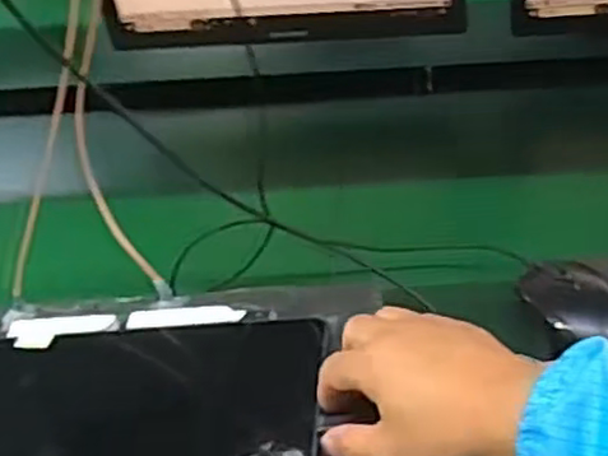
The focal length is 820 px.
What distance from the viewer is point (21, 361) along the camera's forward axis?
58.8 cm

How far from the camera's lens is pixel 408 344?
455mm

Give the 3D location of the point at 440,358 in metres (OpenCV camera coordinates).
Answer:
(0.074, 0.070, 0.438)

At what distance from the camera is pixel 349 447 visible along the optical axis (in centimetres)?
47.2

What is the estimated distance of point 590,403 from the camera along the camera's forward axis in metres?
0.36

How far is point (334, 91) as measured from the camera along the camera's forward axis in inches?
38.71

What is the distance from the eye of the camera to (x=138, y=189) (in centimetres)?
97.7

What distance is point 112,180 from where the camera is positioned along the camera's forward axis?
0.98 m

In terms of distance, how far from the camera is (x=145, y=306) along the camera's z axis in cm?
62.8

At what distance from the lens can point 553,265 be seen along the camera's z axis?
0.54 metres
